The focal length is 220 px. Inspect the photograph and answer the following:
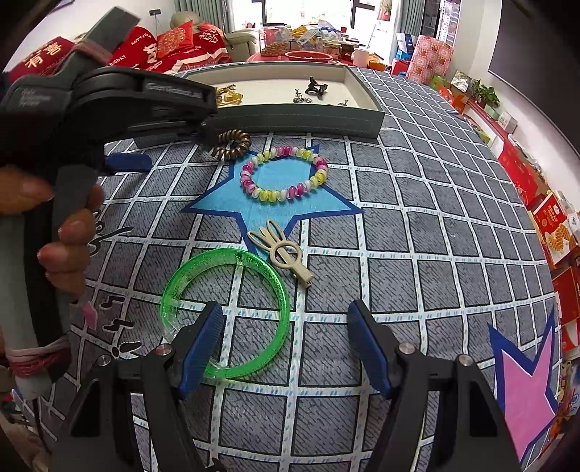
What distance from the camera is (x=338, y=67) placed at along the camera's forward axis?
282 millimetres

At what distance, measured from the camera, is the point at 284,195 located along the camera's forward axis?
157mm

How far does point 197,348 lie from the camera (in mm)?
75

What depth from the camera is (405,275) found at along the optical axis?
5.14 inches

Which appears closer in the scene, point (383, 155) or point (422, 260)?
point (422, 260)

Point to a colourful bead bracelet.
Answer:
(285,174)

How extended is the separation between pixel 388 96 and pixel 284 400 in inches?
16.83

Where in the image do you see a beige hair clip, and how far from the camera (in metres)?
(283, 252), 0.137 metres

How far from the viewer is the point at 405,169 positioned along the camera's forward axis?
0.599ft

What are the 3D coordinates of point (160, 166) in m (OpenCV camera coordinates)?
(-0.126, -0.084, 0.192)

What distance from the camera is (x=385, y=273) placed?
132mm

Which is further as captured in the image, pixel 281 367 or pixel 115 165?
pixel 115 165

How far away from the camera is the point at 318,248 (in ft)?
0.465

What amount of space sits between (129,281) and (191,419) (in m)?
0.102

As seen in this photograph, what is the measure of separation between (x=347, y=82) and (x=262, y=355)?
1.302ft

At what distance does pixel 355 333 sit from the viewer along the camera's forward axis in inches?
3.93

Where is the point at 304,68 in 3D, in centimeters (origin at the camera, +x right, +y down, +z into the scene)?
(3.5, -30.7, 29.0)

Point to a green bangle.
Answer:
(225, 314)

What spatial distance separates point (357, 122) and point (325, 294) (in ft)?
0.574
